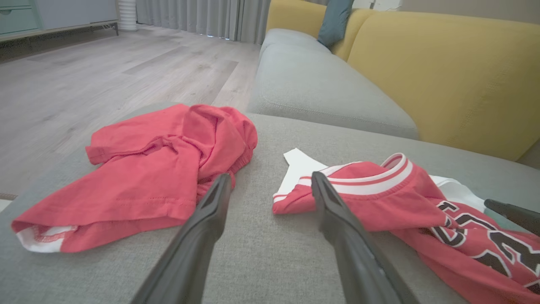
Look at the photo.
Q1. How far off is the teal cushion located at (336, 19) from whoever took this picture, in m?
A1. 1.586 m

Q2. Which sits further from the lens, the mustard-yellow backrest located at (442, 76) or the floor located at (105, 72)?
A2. the floor

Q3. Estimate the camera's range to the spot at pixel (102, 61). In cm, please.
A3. 157.0 cm

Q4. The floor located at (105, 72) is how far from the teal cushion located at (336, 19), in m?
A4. 1.759 m

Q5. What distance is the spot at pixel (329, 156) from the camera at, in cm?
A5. 32.9 cm

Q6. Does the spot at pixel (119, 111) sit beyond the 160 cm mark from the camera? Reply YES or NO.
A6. NO

